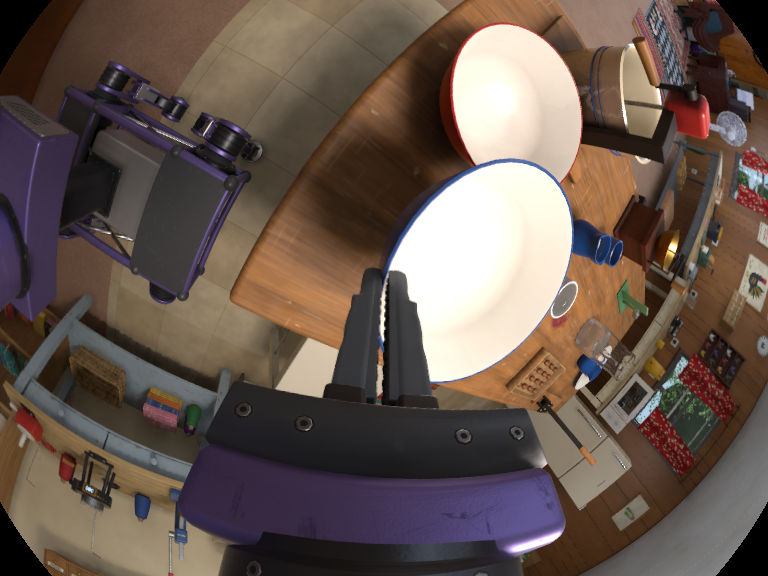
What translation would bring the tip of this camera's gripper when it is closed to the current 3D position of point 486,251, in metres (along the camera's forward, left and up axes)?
(0.100, -0.110, 0.035)

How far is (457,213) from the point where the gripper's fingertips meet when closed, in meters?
0.12

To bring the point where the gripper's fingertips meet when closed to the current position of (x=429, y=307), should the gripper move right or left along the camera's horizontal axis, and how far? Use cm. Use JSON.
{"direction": "right", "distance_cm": 4.6}

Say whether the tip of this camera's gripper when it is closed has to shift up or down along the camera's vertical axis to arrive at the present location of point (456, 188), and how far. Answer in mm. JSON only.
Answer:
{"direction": "up", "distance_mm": 77}

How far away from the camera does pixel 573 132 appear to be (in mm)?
257

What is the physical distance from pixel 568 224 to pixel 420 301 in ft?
0.53

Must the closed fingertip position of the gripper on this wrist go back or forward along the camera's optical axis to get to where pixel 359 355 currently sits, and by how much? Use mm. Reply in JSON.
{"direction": "back", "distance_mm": 78}

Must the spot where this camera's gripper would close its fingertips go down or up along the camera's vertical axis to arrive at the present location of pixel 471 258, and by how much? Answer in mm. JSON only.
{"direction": "up", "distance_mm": 27}

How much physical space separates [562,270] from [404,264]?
0.525ft

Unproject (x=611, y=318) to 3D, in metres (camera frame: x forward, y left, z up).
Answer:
(0.781, -0.910, -0.122)

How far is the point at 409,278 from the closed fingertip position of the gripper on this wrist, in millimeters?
89

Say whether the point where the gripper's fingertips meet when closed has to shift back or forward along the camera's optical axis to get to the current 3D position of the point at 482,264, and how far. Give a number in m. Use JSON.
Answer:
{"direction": "forward", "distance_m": 0.107}

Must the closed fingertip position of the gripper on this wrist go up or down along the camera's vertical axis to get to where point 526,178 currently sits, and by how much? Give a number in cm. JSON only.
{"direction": "up", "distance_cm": 8.0}

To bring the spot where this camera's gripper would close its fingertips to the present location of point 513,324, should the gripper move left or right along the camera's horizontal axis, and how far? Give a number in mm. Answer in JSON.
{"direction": "right", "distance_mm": 139}

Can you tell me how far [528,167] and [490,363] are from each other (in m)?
0.19

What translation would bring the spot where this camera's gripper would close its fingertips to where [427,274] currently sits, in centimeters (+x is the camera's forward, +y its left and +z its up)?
(9.0, -4.3, 0.9)

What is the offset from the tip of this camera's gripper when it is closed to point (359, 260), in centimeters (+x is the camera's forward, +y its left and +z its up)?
(19.9, 3.4, 3.4)

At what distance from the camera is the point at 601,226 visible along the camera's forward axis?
0.50 metres

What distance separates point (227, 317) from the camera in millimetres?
1164

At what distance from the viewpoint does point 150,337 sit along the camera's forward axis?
106.2cm
